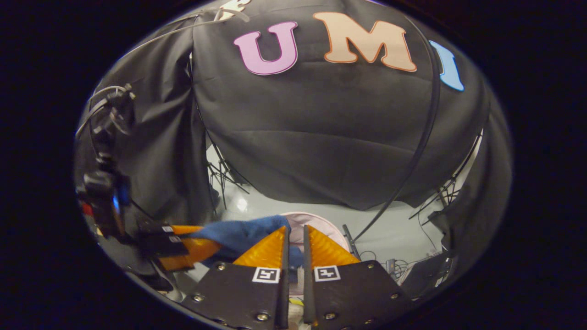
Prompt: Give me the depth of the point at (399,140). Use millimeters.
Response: 497 millimeters

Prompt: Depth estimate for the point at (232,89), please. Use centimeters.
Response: 54.9 centimeters

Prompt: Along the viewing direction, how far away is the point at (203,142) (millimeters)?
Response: 779 millimeters

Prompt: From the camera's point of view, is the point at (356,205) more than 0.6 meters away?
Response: yep

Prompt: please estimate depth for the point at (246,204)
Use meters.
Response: 1.147 meters

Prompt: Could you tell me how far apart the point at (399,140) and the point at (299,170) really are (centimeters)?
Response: 53.5 centimeters

